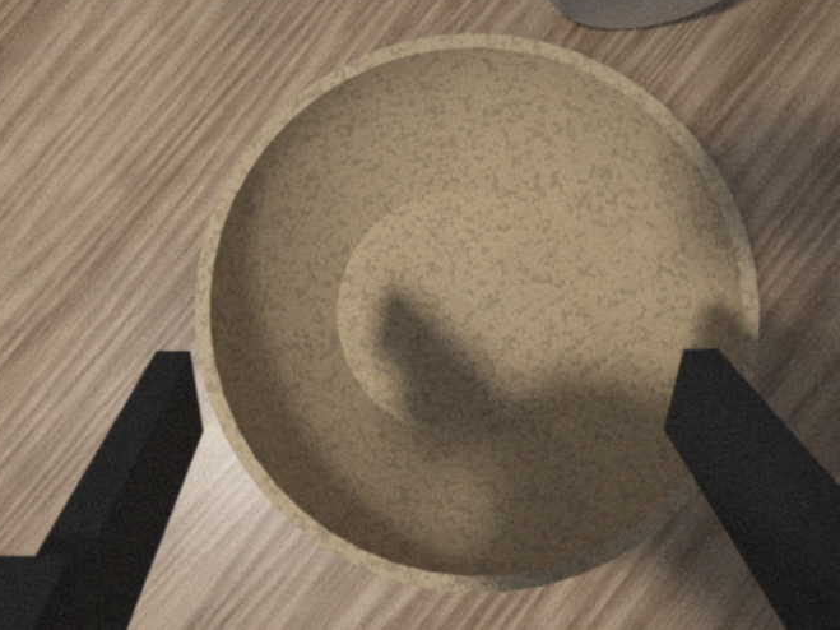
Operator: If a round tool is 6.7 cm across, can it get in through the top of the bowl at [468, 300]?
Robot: yes
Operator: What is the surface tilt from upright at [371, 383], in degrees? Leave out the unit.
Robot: 90
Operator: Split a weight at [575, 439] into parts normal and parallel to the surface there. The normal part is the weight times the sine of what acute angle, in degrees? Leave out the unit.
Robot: 40
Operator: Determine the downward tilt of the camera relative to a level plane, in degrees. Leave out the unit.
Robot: 87
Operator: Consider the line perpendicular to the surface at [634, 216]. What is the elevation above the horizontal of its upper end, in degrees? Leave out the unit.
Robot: 34
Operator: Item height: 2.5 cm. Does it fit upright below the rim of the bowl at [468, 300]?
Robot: yes
